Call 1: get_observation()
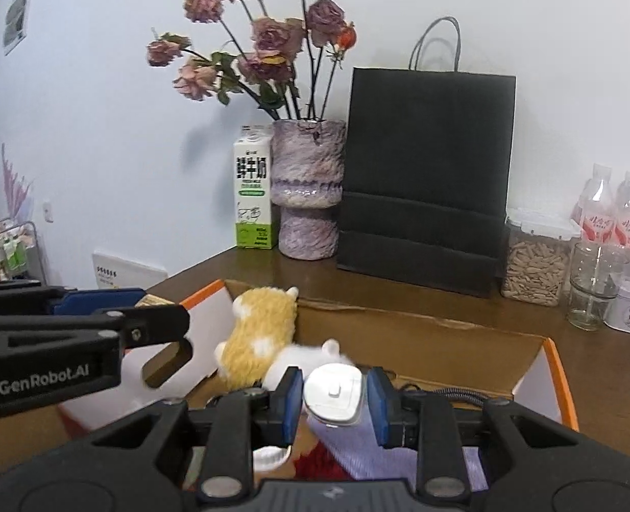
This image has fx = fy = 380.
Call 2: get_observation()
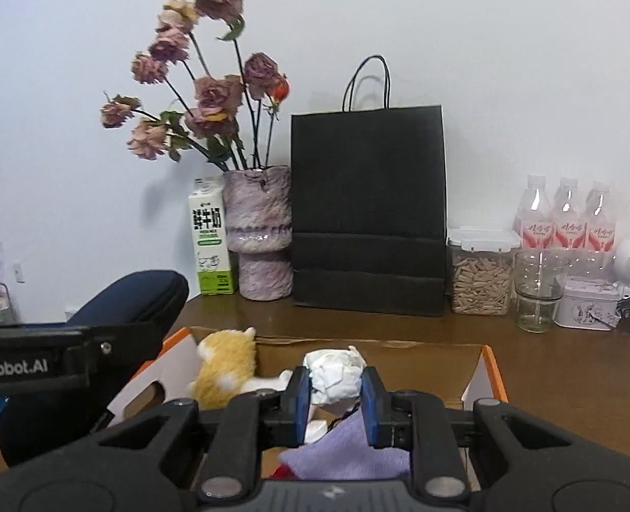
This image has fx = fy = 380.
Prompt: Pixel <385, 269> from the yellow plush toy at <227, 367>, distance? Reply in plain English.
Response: Straight-line distance, pixel <385, 269> to the yellow plush toy at <227, 367>: 13.1 inches.

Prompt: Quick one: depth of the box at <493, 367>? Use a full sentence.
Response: Along the camera's viewing axis, the box at <493, 367> is 11.5 inches out.

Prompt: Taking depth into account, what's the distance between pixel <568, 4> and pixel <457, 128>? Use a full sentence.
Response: Measured point to point, pixel <568, 4> and pixel <457, 128> are 13.9 inches apart.

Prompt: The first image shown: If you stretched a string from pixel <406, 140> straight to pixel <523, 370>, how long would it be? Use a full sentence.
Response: Measured point to point, pixel <406, 140> and pixel <523, 370> are 14.4 inches apart.

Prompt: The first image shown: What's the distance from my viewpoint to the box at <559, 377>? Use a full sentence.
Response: The box at <559, 377> sits 9.0 inches from the camera.

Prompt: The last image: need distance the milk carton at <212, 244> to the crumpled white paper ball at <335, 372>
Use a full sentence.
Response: Between the milk carton at <212, 244> and the crumpled white paper ball at <335, 372>, the distance is 25.0 inches.

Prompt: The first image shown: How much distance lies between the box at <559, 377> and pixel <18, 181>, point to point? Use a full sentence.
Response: The vector from the box at <559, 377> to pixel <18, 181> has a length of 82.9 inches.

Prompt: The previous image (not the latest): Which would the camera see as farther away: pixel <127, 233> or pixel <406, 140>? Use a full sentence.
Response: Looking at pixel <127, 233> and pixel <406, 140>, the one further back is pixel <127, 233>.

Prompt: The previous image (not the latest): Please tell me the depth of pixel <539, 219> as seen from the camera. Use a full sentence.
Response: Relative to the camera, pixel <539, 219> sits at a depth of 19.6 inches.

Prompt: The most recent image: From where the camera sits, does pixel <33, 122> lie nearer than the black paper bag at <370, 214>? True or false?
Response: False.

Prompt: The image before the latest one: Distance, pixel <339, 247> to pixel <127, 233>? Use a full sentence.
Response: The vector from pixel <339, 247> to pixel <127, 233> has a length of 30.6 inches.

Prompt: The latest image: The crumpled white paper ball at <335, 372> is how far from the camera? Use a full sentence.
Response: The camera sees the crumpled white paper ball at <335, 372> at a depth of 5.3 inches.

